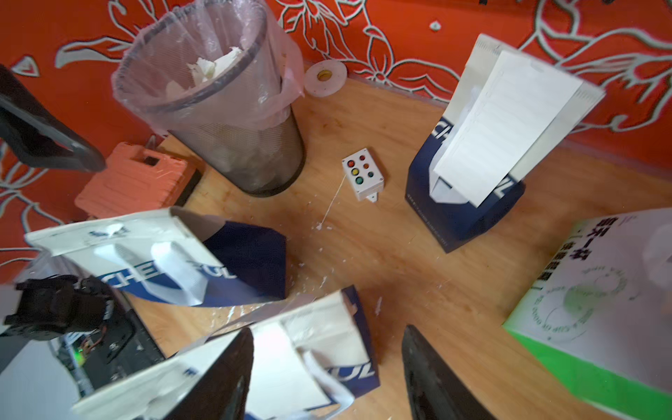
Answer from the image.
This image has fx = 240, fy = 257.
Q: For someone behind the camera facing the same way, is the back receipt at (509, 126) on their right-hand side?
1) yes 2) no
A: 1) yes
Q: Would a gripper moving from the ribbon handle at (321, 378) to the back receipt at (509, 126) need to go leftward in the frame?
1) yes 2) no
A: 2) no
